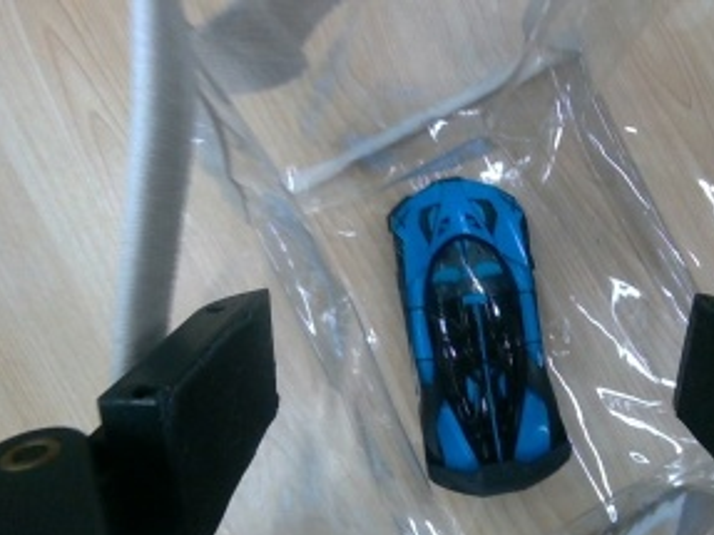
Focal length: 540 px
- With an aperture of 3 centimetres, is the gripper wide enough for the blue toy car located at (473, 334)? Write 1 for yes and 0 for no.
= 0
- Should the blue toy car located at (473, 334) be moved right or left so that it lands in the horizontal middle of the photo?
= left
